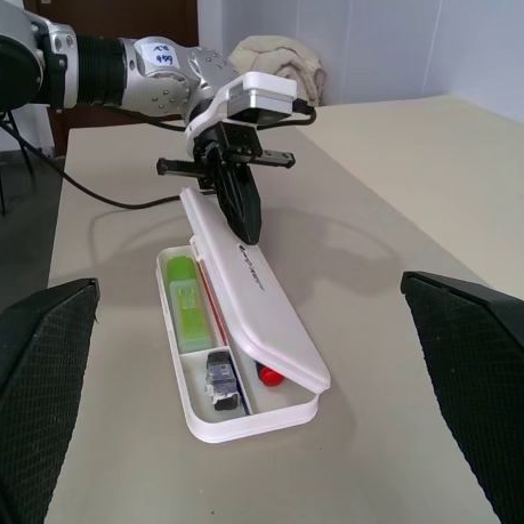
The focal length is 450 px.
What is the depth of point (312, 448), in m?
0.27
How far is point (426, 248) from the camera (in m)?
0.46
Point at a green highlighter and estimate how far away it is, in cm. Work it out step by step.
Pixel: (188, 304)
Opposite edges: (171, 306), (202, 301)
Size in pixels = sqrt((202 - 171)^2 + (306 - 301)^2) = 31 px
Physical size: about 2.4 cm
Depth = focal length * physical size / size in pixels = 450 * 2.4 / 31 = 34.8 cm
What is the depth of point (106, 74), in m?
0.37
